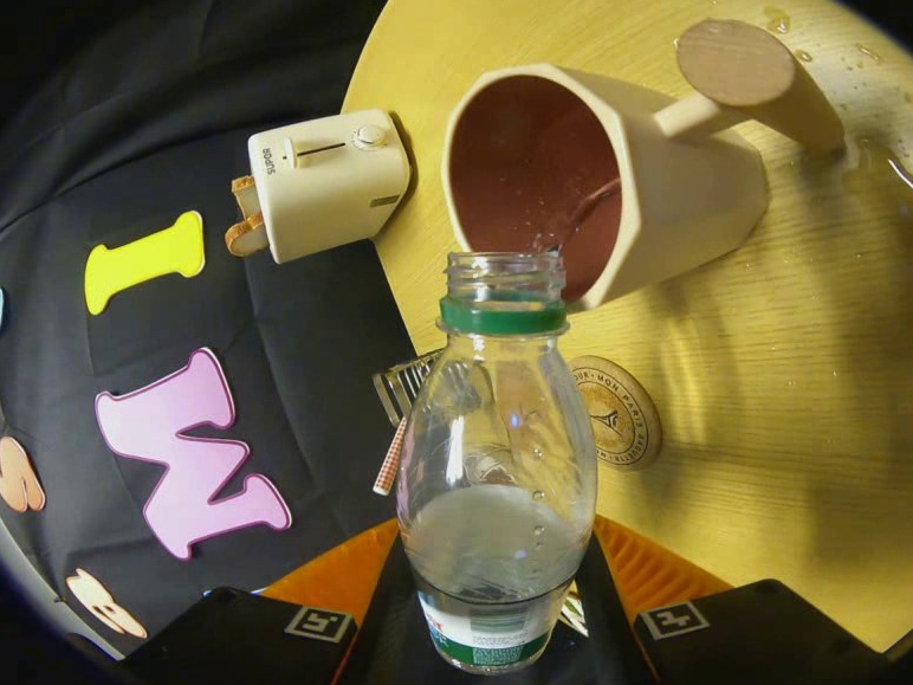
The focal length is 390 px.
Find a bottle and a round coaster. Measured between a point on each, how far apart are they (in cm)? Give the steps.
Bottle: pixel (498, 446), depth ≈ 8.8 cm
Round coaster: pixel (619, 405), depth ≈ 24.7 cm
Offset across the image ≈ 8.0 cm
Depth offset = 24.7 − 8.8 = 15.9 cm
Straight-line distance = √(offset across the image² + depth offset²) = √(8.0² + 15.9²) = 17.8 cm
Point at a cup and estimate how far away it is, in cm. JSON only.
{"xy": [535, 174], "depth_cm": 13.3}
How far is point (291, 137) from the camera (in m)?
0.278
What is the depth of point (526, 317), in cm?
8.5
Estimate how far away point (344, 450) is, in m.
0.584
